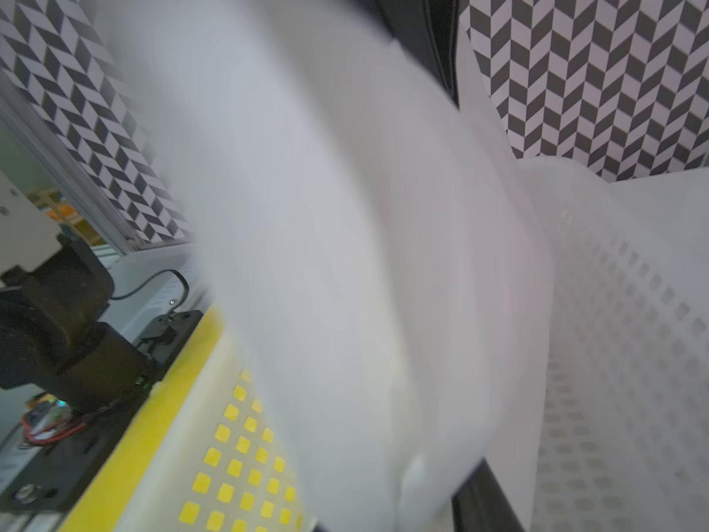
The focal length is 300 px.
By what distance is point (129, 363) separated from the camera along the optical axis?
0.31 meters

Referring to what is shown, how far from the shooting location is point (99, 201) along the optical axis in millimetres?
588

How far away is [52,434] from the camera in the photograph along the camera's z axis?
0.942 feet

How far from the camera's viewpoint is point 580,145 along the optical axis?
0.42m

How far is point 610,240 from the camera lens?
18.2cm

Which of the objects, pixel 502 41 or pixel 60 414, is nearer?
pixel 60 414

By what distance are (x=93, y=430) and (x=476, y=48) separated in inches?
22.17

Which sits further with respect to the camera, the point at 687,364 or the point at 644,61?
the point at 644,61

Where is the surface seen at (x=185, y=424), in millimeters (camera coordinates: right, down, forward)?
(-83, 73, 154)

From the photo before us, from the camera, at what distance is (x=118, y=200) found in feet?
1.91

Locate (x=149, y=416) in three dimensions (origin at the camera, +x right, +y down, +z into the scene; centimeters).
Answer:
(-18.3, 12.7, 28.4)

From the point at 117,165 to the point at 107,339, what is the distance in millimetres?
366

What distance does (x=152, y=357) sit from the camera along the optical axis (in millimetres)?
339

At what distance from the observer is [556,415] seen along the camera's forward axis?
19.0 centimetres

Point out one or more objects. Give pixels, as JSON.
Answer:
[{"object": "blurred raincoat", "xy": [341, 276]}]

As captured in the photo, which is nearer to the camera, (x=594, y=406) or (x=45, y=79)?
(x=594, y=406)

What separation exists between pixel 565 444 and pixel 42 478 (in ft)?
1.30

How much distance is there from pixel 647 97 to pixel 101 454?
715mm
